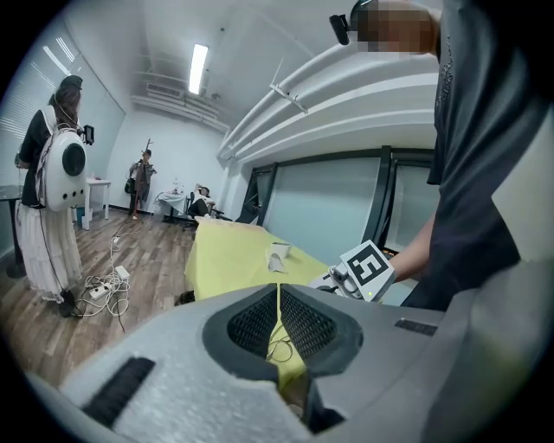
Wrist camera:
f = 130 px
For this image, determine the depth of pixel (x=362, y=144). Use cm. The camera sees pixel (x=362, y=144) at a depth of 99.1 cm.
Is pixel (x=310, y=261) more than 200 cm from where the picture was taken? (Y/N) N.
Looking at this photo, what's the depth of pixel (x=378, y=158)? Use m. From where the picture was taken, pixel (x=378, y=158) is about 0.995 m away.
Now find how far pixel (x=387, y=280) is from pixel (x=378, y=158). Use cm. Straight-line distance, pixel (x=378, y=158) to pixel (x=387, y=280): 134.2 cm.
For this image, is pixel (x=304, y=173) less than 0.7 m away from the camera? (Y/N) N.
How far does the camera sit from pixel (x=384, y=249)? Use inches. Pixel (x=384, y=249) lies at roughly 41.1 in from the camera.
